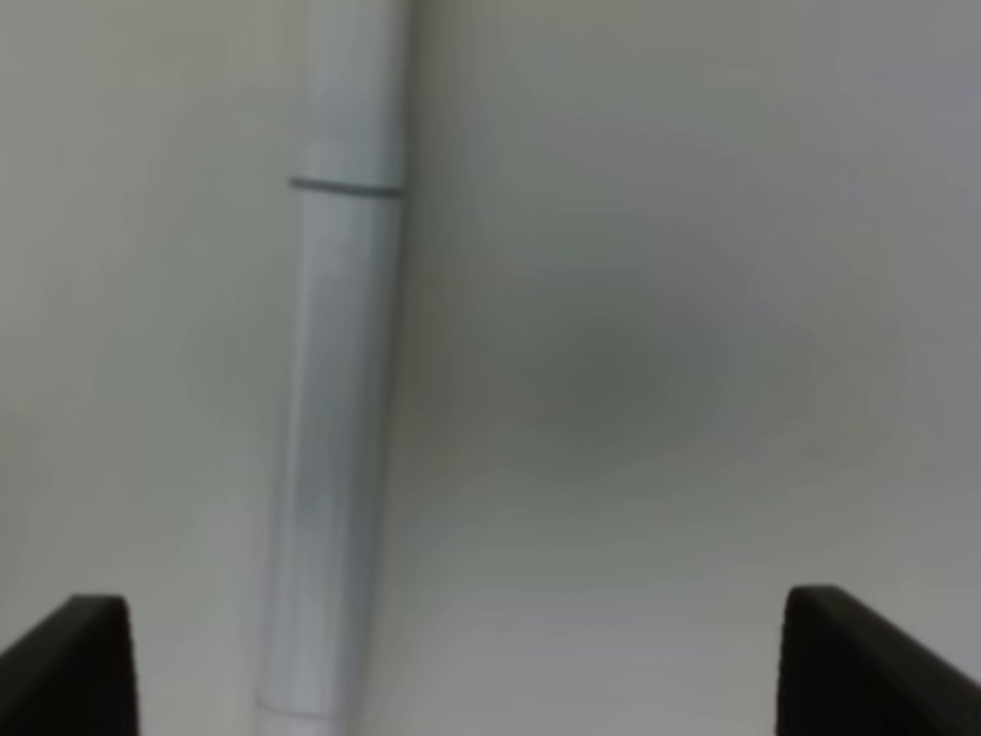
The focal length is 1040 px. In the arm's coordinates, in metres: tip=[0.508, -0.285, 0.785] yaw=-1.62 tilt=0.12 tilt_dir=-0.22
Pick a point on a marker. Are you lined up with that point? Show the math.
Marker: pixel (330, 443)
Where the gripper would land: (442, 481)
Offset right in the image ≈ -0.018 m
Offset up in the image ≈ 0.010 m
Image right, in the arm's axes = (cos(yaw), sin(yaw)) = (cos(-1.62), sin(-1.62)) = (-0.049, -0.999)
Image up, in the arm's axes = (-sin(yaw), cos(yaw)) = (0.999, -0.049)
Move = offset right * image right + offset up * image up = -0.018 * (-0.049, -0.999) + 0.010 * (0.999, -0.049) = (0.011, 0.017) m
New position = tip + move = (0.508, -0.285) + (0.011, 0.017) = (0.519, -0.268) m
Length of the move = sqrt(0.011^2 + 0.017^2) = 0.02025 m
Lined up (within 0.02 m)? 0.02025 >= 0.02, so no
